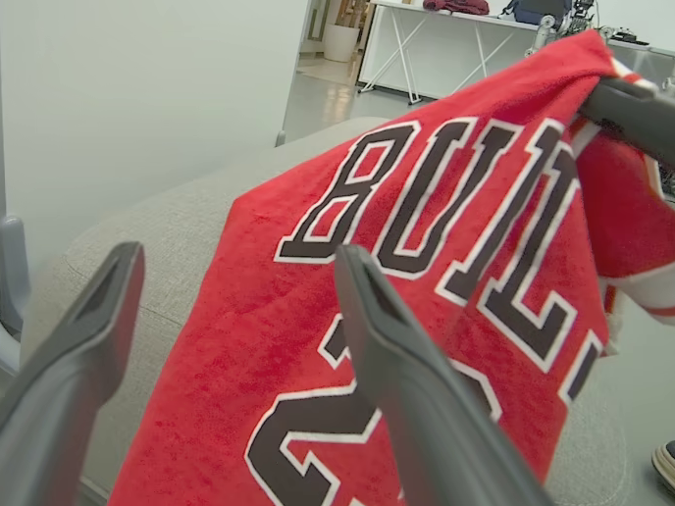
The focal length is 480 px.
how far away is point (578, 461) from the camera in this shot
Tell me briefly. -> Around 1.2 ft.
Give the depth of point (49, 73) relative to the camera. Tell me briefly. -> Somewhere near 2.0 ft.
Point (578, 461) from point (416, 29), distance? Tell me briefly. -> Somewhere around 12.6 ft.
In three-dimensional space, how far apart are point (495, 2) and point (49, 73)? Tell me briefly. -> 12.0 ft or so.
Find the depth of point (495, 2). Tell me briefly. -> 11.7 ft from the camera.
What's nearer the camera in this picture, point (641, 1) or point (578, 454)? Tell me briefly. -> Point (578, 454) is closest.
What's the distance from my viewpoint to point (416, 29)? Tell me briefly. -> It's 12.3 ft away.
